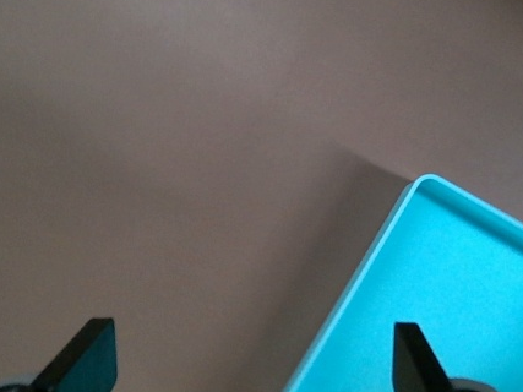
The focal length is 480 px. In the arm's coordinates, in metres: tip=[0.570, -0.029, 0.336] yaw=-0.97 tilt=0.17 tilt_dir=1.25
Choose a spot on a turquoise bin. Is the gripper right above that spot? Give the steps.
Turquoise bin: at (519, 316)
Going straight down, the gripper lands at: (311, 222)
Error right in the image ≈ 0.213 m
Error up in the image ≈ -0.099 m
Image right, in the arm's axes = (cos(yaw), sin(yaw)) = (cos(-0.97), sin(-0.97)) = (0.565, -0.825)
Image up, in the arm's axes = (-sin(yaw), cos(yaw)) = (0.825, 0.565)
Move = error right × image right + error up × image up = 0.213 × (0.565, -0.825) + (-0.099) × (0.825, 0.565) = (0.039, -0.232) m
Goal = tip + move = (0.570, -0.029) + (0.039, -0.232) = (0.609, -0.261) m
Distance to move = √(0.039² + (-0.232)²) = 0.235 m
Lined up (within 0.02 m)? 0.235 ≥ 0.02, so no
